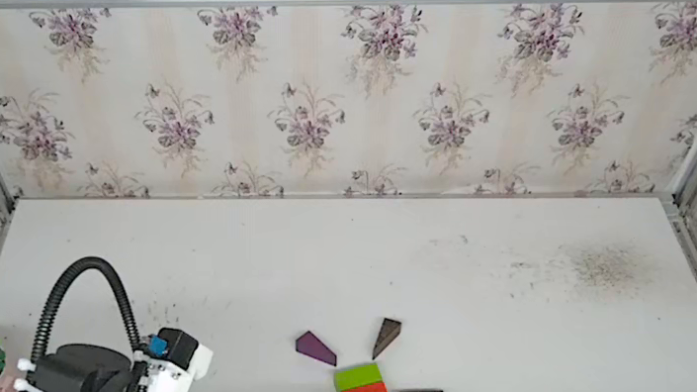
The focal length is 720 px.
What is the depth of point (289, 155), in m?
1.206
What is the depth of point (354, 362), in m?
1.013
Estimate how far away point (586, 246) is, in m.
1.161
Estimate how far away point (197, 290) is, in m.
1.112
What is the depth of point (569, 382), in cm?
99.8
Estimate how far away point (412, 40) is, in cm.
105.7
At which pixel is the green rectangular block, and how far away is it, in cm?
(358, 376), 99.9 cm
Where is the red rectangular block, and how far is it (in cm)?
(348, 378), 100.5 cm
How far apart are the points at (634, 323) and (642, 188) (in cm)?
31.4
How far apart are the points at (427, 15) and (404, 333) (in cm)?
45.5
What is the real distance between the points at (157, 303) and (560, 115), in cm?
69.9
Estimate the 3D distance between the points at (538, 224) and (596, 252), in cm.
11.5
